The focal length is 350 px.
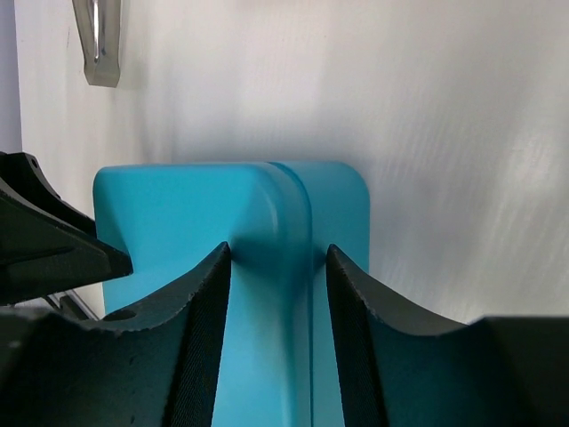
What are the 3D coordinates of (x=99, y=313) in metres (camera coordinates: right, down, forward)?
(-0.228, 0.122, 0.421)

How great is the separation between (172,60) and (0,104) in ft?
1.443

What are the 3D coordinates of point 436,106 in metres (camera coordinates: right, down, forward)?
(0.065, -0.046, 0.150)

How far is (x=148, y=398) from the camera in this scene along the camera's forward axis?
63mm

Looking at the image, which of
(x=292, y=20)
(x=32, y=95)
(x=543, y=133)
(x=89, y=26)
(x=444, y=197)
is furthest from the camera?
(x=32, y=95)

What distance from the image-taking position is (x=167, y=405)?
0.071m

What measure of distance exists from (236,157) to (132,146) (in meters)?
0.141

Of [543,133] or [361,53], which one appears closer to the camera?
[543,133]

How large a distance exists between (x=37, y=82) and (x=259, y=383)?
19.79 inches

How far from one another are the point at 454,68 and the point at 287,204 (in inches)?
3.57

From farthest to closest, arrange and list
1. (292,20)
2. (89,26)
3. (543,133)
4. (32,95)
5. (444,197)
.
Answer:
(32,95) > (89,26) > (292,20) > (444,197) > (543,133)

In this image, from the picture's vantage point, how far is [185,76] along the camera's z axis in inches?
10.15

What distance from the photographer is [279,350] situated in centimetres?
13.8

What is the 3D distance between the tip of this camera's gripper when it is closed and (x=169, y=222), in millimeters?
67

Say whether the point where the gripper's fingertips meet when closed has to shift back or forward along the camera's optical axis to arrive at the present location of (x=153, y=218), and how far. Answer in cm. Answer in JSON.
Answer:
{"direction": "forward", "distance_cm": 4.1}

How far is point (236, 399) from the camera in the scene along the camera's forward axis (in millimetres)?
162

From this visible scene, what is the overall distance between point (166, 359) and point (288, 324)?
0.241 feet

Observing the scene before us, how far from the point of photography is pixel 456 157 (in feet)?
0.484

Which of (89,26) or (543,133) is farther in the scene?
(89,26)

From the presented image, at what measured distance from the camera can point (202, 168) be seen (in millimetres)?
159

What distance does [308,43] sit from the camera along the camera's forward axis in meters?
0.187

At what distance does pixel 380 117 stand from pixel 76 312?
46.4 centimetres

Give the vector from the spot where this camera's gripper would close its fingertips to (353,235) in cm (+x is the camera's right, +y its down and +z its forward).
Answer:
(3.5, -0.8, 1.5)

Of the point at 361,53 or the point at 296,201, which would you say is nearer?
the point at 296,201

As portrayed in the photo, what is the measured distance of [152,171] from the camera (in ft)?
0.609

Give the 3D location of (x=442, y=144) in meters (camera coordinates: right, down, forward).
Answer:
(0.068, -0.030, 0.151)

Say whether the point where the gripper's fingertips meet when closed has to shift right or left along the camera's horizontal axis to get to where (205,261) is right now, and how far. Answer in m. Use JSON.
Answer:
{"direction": "left", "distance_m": 0.026}
